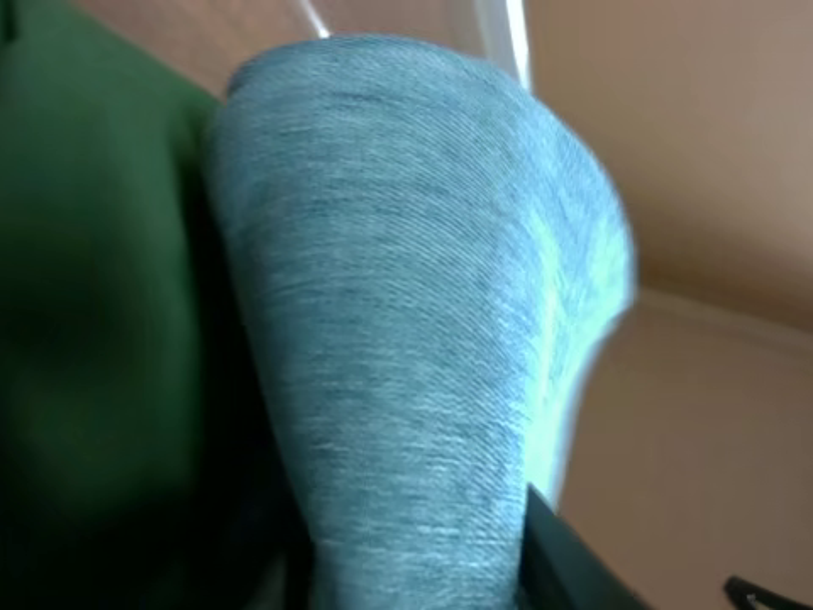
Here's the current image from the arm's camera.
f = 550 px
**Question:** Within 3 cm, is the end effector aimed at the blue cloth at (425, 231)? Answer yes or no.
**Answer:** no

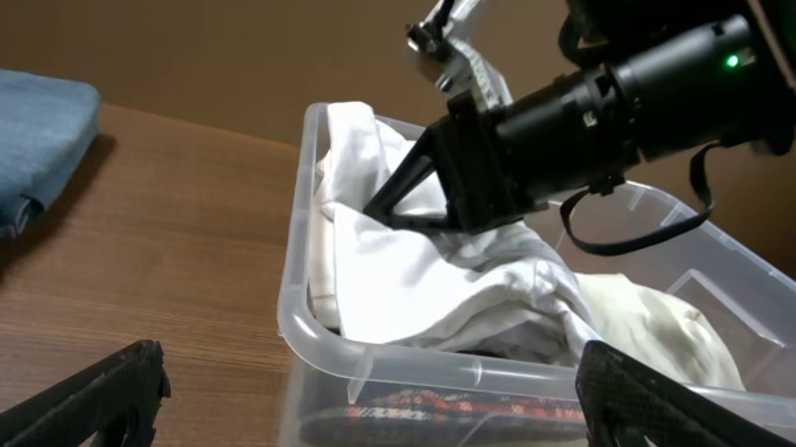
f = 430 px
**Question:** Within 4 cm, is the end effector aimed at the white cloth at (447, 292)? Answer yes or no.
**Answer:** no

